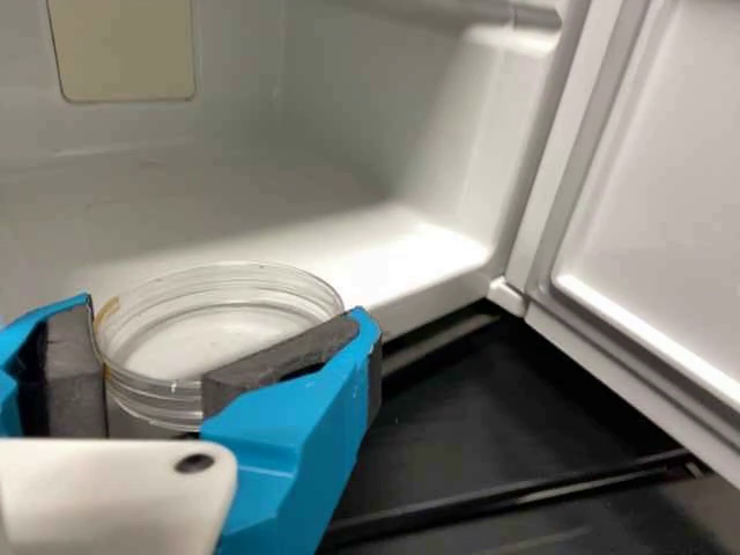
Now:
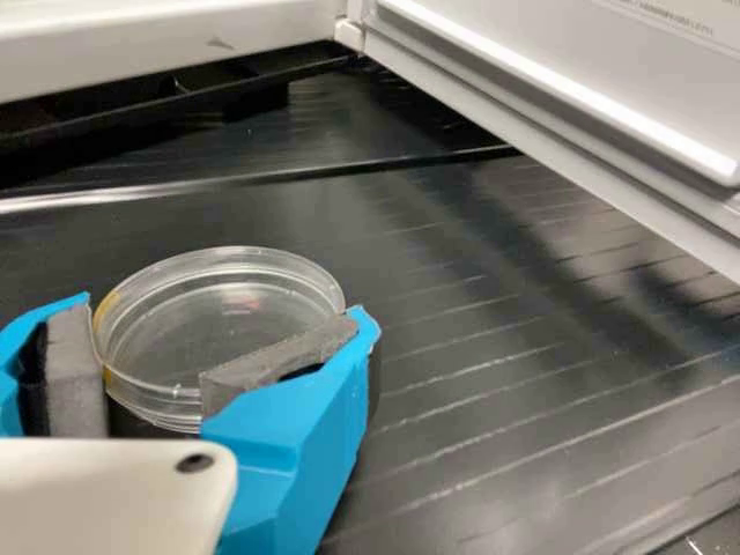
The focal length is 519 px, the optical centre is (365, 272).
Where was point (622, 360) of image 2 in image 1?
out of view
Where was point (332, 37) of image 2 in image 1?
[484, 296]
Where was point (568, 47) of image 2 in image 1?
out of view
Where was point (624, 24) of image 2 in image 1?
out of view
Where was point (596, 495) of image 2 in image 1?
out of view
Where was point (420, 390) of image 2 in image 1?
out of view
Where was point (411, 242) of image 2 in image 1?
out of view
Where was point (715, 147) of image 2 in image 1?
out of view
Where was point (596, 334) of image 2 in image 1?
out of view
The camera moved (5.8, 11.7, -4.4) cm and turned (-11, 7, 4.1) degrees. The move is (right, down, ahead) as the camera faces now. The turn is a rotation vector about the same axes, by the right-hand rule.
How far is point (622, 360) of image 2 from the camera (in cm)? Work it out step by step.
Same point in image 1: out of view, so can't triangulate
Depth by eye ≈ 23.2 cm
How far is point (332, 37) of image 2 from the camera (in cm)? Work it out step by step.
Same point in image 1: (484, 296)
Lens distortion: small
With the camera's turn undone = (484, 296) rotated by (11, -7, -4.1) degrees = (417, 190)
Shift in y = 190 − 37 = 153 px
Pixels from centre = 190 − 272 = -82 px
Depth = (focal length × move down − pixels from centre × move ahead) ÷ shift = (519 × 11.7 − (-82) × (-4.4)) ÷ 153 = (6072.3 − 360.8) ÷ 153 = 5711.5 ÷ 153 = 37.3 cm
